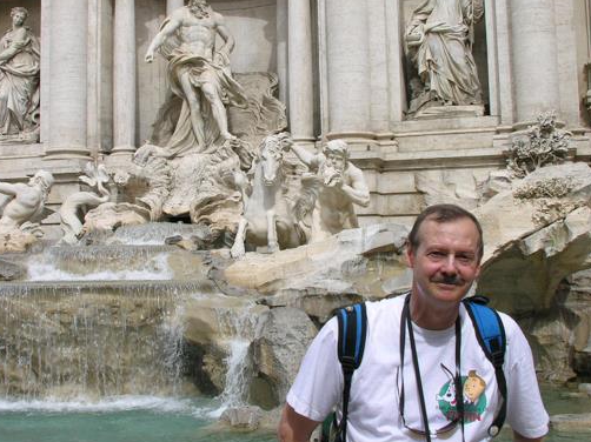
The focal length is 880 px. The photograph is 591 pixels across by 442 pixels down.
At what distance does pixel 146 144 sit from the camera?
17697 millimetres

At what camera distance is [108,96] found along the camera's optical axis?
18.8 meters

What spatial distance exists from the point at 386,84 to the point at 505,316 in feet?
47.8

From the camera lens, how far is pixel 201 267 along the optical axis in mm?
12307

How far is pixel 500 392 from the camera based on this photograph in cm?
252

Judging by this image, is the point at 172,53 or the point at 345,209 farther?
the point at 172,53

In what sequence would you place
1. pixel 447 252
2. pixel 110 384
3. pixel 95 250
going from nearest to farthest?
pixel 447 252 → pixel 110 384 → pixel 95 250

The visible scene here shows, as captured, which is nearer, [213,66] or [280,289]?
[280,289]

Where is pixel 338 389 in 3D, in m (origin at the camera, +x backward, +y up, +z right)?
(-2.47, -0.47, 0.12)

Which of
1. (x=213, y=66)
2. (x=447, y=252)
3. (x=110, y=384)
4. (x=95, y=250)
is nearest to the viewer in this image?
(x=447, y=252)

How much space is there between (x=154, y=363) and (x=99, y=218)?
517 centimetres

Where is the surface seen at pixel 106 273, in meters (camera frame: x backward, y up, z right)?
(-12.59, -0.75, -2.71)

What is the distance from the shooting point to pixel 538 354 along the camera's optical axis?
41.6ft

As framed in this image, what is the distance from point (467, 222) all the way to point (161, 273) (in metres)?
10.2

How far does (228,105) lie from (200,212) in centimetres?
309

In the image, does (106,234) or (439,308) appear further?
(106,234)

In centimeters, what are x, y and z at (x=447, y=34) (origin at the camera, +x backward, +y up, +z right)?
(-1660, 352, 287)

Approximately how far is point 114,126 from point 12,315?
8.17m

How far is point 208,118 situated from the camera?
17.8m

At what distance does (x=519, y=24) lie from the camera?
630 inches

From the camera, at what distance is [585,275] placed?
12.8 m

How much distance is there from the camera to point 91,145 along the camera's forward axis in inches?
723

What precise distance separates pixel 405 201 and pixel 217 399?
7.20 meters
